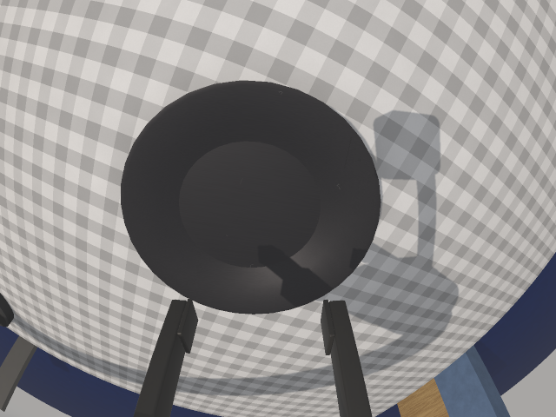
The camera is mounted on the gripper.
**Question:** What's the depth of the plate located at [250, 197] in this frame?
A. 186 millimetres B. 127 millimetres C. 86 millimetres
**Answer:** A

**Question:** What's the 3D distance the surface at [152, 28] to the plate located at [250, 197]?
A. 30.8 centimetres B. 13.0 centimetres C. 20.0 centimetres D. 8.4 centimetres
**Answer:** B

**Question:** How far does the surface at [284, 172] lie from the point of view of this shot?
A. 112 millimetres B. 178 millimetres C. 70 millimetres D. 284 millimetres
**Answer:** B

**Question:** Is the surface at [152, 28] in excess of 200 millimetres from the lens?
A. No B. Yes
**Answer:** A

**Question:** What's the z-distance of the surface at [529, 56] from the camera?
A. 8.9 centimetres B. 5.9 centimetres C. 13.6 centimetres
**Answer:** C

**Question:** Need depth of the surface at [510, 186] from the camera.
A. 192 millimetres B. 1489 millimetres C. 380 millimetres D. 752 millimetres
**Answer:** A

